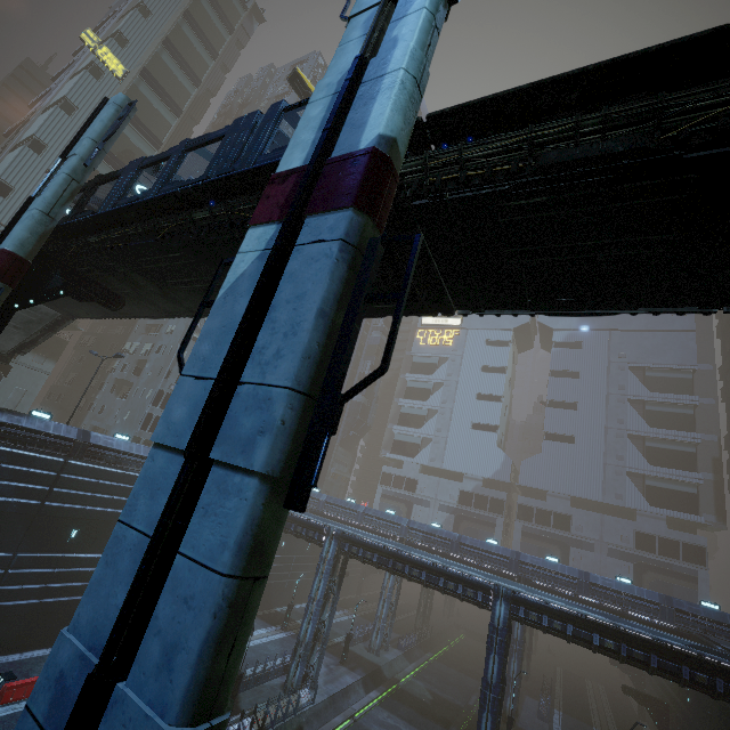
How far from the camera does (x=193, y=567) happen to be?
3512mm

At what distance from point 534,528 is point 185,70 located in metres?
83.3

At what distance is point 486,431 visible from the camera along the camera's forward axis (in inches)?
2707

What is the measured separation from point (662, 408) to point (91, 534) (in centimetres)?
7500

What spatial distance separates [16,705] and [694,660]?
36.0 m

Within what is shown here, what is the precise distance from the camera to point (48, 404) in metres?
51.5

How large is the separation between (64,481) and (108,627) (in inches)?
1125

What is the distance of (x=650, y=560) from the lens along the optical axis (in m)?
51.3

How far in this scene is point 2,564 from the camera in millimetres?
22594

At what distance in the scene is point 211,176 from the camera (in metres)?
10.2

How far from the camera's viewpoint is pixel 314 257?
4.65m

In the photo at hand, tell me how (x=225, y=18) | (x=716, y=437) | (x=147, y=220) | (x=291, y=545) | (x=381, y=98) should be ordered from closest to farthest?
1. (x=381, y=98)
2. (x=147, y=220)
3. (x=291, y=545)
4. (x=225, y=18)
5. (x=716, y=437)

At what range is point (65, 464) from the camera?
82.4 feet

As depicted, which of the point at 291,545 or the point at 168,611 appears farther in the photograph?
the point at 291,545

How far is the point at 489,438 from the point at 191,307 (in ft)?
206

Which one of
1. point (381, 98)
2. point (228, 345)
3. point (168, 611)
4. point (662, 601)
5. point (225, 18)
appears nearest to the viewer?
point (168, 611)

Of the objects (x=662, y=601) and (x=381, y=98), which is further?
(x=662, y=601)

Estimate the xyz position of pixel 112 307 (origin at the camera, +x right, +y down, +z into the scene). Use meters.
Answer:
(-10.89, -2.48, 15.73)

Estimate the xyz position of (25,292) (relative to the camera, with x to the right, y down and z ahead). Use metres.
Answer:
(-12.33, -2.63, 13.26)

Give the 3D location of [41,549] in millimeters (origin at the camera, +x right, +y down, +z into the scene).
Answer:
(-21622, 12318, 24406)

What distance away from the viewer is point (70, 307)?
795 inches

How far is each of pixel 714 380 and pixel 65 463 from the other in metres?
84.4

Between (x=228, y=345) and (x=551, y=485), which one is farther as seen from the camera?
(x=551, y=485)
